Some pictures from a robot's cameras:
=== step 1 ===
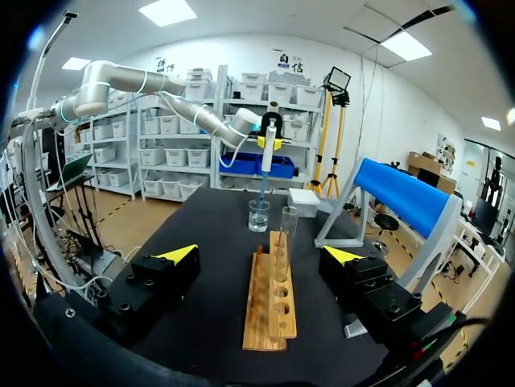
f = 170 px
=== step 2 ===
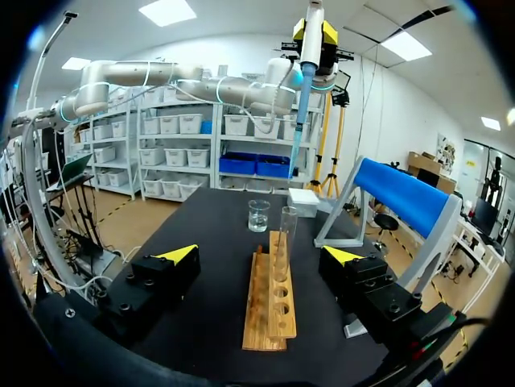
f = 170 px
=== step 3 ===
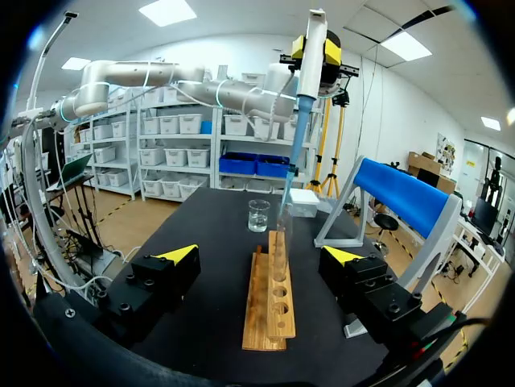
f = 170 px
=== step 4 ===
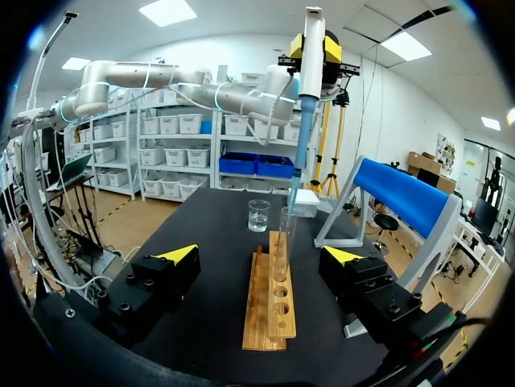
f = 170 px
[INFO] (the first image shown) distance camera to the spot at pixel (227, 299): 0.27 meters
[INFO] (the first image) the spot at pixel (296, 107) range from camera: 1.70 meters
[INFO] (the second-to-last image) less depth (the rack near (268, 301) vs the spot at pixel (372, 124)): the rack near (268, 301)
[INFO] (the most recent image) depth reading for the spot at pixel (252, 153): 2.38 meters
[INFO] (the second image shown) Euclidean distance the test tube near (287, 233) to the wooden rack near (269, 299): 0.10 meters
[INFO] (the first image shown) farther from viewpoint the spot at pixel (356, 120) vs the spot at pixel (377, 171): the spot at pixel (356, 120)
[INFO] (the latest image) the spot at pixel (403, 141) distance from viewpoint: 2.22 meters
